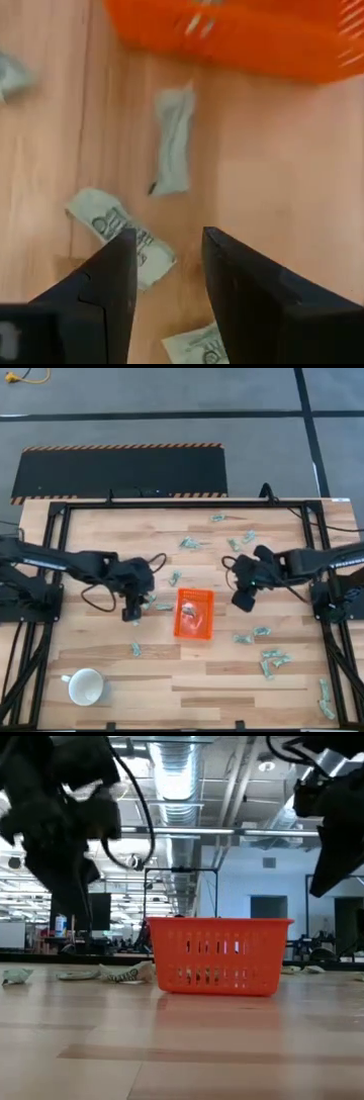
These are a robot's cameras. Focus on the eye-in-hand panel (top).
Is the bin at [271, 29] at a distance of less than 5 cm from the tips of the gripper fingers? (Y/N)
N.
